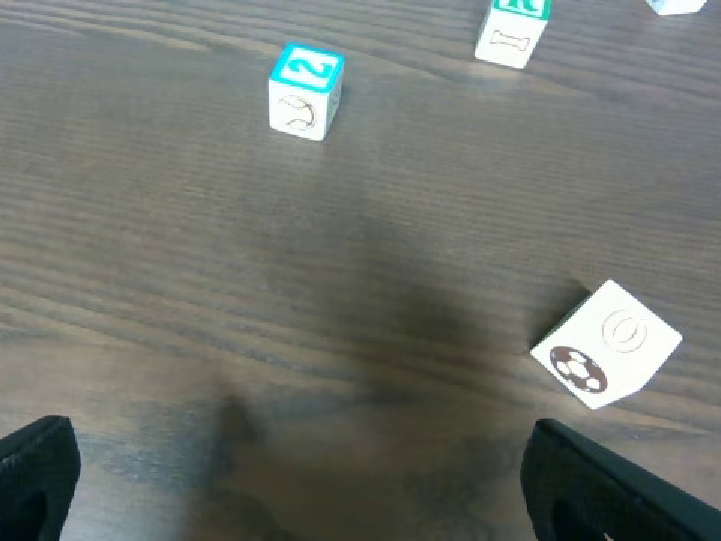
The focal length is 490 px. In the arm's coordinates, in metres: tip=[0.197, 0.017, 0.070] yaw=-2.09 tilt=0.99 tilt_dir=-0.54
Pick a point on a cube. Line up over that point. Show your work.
Cube: pixel (308, 72)
Going straight down, the gripper lands at: (285, 492)
Offset right in the image ≈ 0.006 m
Offset up in the image ≈ 0.173 m
Image right, in the arm's axes = (cos(yaw), sin(yaw)) = (cos(-2.09), sin(-2.09)) = (-0.496, -0.868)
Image up, in the arm's axes = (-sin(yaw), cos(yaw)) = (0.868, -0.496)
Move = offset right * image right + offset up * image up = 0.006 * (-0.496, -0.868) + 0.173 * (0.868, -0.496) = (0.147, -0.091) m
Target = tip + move = (0.197, 0.017) + (0.147, -0.091) = (0.344, -0.074) m
Length of the move = sqrt(0.147^2 + (-0.091)^2) = 0.173 m
Lined up before the move (within 0.02 m)? 0.173 >= 0.02, so no
